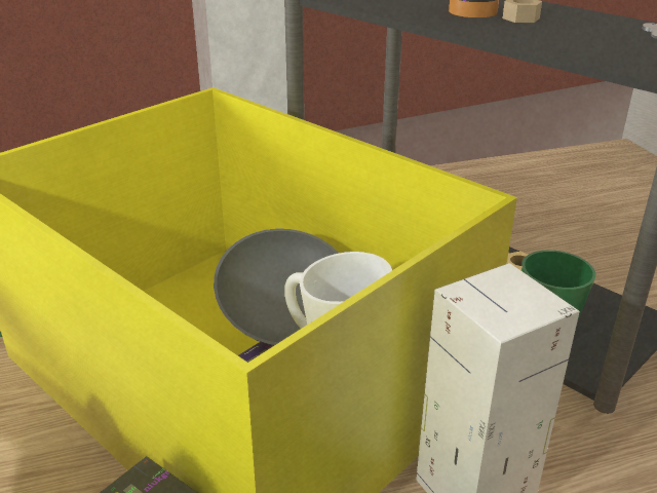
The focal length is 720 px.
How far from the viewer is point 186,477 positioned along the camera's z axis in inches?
21.28

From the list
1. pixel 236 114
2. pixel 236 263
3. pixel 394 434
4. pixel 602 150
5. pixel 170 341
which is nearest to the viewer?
pixel 170 341

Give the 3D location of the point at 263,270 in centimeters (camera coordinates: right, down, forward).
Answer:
(-6.6, 2.4, 72.6)

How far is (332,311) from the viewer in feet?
1.52

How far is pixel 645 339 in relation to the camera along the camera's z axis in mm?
776

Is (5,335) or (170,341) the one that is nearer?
(170,341)

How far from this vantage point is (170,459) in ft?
1.80

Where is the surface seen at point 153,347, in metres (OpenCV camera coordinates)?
(-0.120, 0.069, 0.491)

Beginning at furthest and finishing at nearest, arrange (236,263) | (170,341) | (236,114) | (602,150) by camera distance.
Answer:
(602,150)
(236,114)
(236,263)
(170,341)

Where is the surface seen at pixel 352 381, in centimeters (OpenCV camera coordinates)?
(1.7, 9.6, 50.8)

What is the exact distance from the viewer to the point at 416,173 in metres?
0.66

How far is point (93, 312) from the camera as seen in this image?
542 mm

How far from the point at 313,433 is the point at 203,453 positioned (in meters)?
0.08

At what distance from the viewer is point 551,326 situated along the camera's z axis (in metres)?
0.49

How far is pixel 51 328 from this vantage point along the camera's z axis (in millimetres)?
625

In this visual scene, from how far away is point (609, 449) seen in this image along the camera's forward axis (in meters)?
0.65

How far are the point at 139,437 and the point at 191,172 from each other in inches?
14.22

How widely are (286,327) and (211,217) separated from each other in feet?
0.85

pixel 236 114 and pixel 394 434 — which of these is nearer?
pixel 394 434

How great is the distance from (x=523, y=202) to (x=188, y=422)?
70.6 centimetres

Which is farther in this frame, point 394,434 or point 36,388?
point 36,388

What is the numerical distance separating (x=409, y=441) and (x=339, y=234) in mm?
242

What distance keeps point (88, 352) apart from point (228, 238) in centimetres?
35.9
